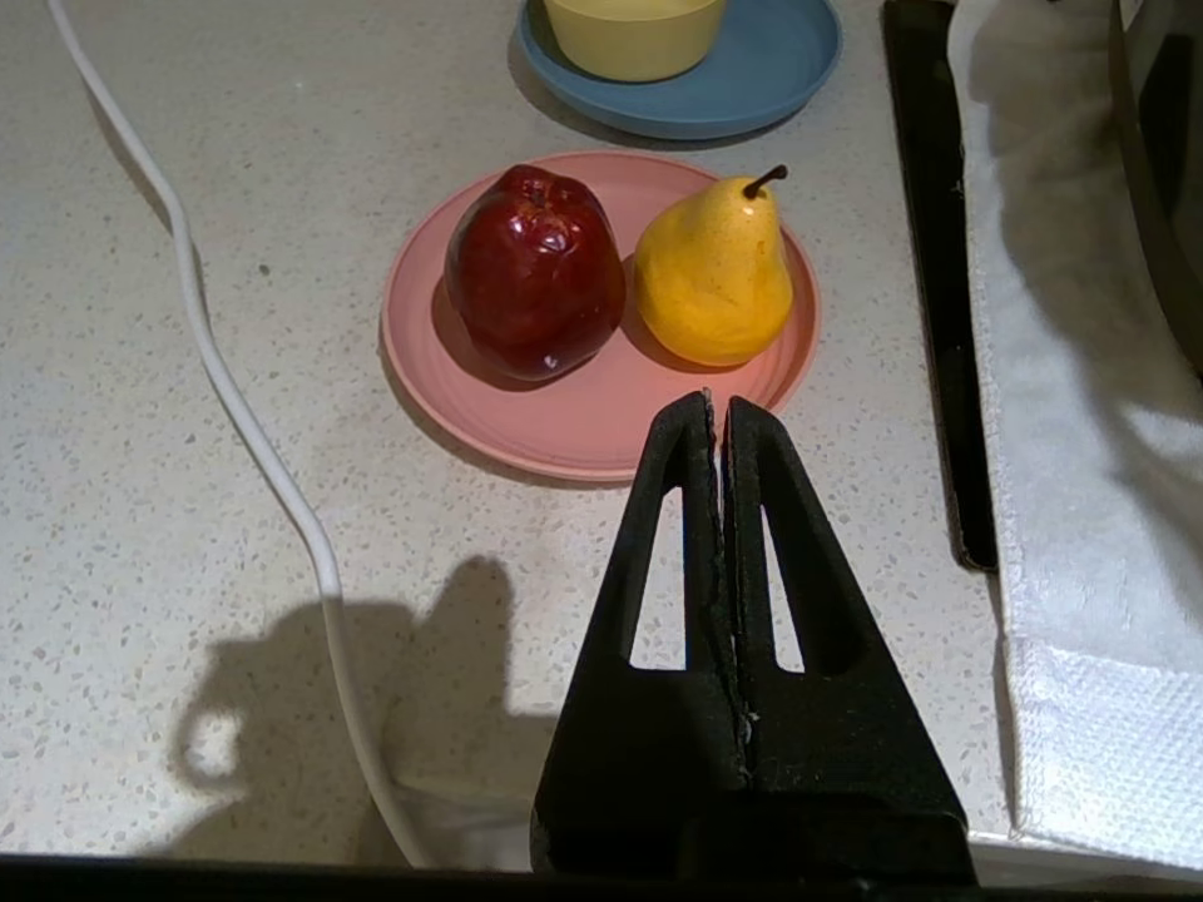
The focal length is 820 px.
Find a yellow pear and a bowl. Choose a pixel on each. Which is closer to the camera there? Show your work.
Yellow pear: at (712, 271), depth ≈ 33.3 cm
Bowl: at (629, 39), depth ≈ 46.5 cm
Depths: 33.3 < 46.5
Closer to the camera: yellow pear
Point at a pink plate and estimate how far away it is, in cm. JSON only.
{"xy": [562, 427], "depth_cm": 36.2}
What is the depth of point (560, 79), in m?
0.487
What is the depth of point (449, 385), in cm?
36.7
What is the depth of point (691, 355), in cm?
36.5
